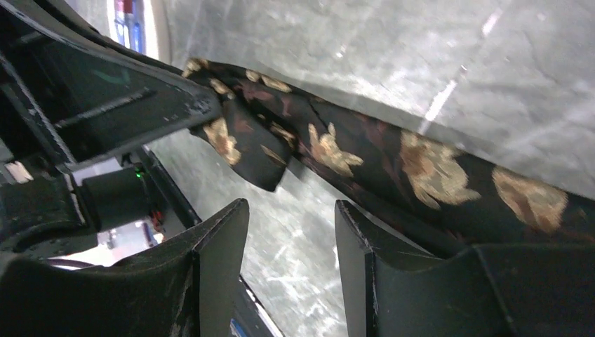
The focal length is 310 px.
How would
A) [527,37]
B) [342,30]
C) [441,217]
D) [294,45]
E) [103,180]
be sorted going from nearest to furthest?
[527,37] < [441,217] < [342,30] < [294,45] < [103,180]

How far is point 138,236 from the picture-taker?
17.49 inches

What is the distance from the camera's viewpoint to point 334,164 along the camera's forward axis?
0.14 m

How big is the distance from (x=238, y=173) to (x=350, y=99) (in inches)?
2.88

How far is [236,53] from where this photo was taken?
0.618 ft

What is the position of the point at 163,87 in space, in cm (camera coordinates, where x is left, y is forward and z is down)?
(7.4, 16.1, -4.2)

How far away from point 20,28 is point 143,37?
5.16 inches

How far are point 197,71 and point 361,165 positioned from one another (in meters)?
0.11

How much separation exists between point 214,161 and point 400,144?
17.1 centimetres

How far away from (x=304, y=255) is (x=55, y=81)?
163mm

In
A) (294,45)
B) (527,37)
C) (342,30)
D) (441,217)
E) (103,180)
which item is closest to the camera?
(527,37)

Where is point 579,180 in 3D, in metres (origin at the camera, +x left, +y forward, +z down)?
(-0.081, 0.088, 0.004)

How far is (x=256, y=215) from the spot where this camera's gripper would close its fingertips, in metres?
0.08

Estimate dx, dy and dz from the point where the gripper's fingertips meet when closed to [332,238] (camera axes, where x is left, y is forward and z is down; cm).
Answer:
(-2.2, 2.0, 2.1)

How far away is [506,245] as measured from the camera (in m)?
0.03

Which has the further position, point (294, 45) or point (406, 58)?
point (294, 45)

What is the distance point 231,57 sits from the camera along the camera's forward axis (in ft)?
0.64

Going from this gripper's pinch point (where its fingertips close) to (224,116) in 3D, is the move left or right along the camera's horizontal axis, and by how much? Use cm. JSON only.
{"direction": "left", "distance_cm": 3.8}

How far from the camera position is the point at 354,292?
0.09 m

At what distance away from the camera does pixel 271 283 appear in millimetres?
230

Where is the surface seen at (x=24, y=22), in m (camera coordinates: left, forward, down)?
(0.125, 0.135, -0.065)

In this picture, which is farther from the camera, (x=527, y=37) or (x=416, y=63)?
(x=416, y=63)

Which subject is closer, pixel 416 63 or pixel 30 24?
pixel 416 63

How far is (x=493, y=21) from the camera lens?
0.304ft

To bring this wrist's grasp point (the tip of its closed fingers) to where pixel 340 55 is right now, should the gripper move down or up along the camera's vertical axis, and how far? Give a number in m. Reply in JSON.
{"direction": "up", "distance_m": 0.068}

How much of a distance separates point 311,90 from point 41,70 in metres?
0.13

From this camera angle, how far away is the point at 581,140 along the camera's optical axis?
3.35 inches
